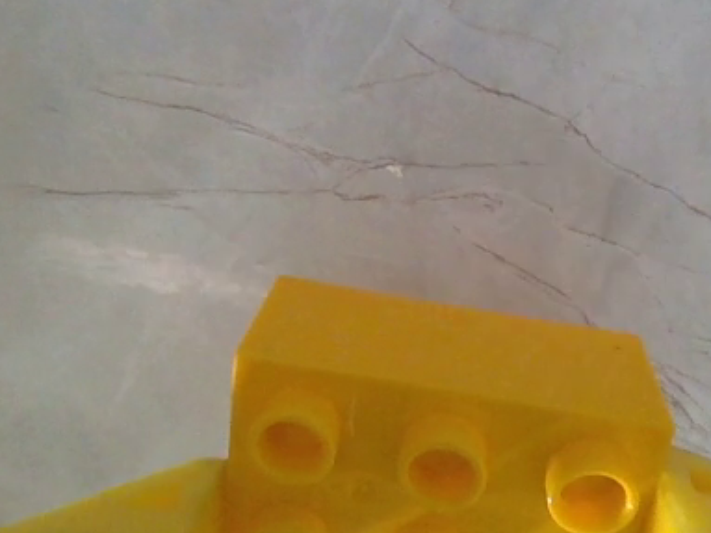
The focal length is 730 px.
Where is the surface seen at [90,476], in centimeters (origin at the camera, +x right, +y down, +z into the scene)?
(-5.0, 4.0, 14.6)

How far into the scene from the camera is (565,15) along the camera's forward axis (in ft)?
0.336

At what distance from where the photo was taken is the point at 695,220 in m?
0.110

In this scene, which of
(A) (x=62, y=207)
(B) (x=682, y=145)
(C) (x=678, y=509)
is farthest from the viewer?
(A) (x=62, y=207)

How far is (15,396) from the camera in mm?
142

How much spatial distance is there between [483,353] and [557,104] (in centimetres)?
4.5

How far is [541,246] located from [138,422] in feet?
0.263

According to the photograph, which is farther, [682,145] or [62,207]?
[62,207]

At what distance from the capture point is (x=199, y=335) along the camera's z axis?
13.1 centimetres

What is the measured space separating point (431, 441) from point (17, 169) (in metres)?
0.089

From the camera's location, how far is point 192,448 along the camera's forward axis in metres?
0.140

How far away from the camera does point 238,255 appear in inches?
4.91

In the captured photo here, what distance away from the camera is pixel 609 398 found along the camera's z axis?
0.252 ft

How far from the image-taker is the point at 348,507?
0.083 m

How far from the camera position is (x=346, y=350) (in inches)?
3.20

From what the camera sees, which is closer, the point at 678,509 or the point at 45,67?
the point at 678,509

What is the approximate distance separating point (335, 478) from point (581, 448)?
0.027 metres

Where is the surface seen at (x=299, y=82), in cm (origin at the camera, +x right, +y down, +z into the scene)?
(-0.8, -2.9, 11.3)

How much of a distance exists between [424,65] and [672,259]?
0.050 meters

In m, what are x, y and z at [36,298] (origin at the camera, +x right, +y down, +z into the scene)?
(-0.056, 0.005, 0.134)

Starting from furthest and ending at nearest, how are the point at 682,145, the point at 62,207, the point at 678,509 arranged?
the point at 62,207, the point at 682,145, the point at 678,509

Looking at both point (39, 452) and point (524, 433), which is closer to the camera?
point (524, 433)

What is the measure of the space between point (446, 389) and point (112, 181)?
0.243ft
